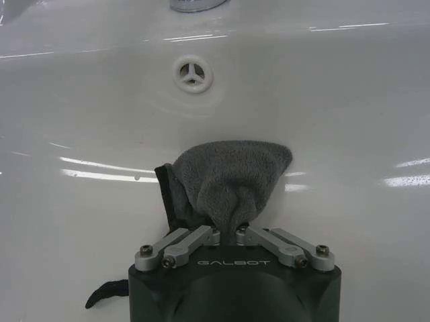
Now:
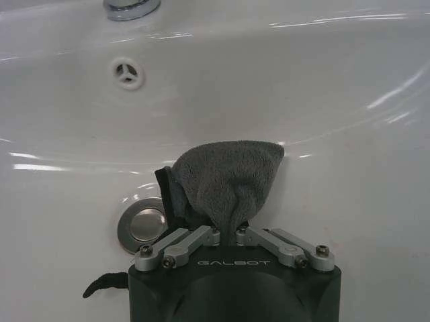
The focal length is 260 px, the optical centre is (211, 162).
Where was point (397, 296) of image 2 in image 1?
out of view
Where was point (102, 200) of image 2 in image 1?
[148, 212]
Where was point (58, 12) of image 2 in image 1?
out of view
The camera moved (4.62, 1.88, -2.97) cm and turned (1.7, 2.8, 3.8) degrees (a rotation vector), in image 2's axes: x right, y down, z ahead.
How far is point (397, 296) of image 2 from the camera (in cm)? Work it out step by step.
Match in image 1: out of view, so can't triangulate
Depth by eye ≈ 19.5 cm
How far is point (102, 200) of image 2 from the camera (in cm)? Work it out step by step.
Match in image 1: (148, 212)
Lens distortion: small
Without the rotation = (148, 212) rotated by (-1.7, -2.8, -3.8) degrees = (138, 225)
Shift in x = 138 − 102 = 36 px
Pixels from centre = 138 − 211 = -73 px
Depth = (focal length × move right − pixels from centre × move ahead) / shift = (260 × 4.62 − (-73) × (-2.97)) / 36 = (1201.2 − 216.81) / 36 = 984.39 / 36 = 27.3 cm
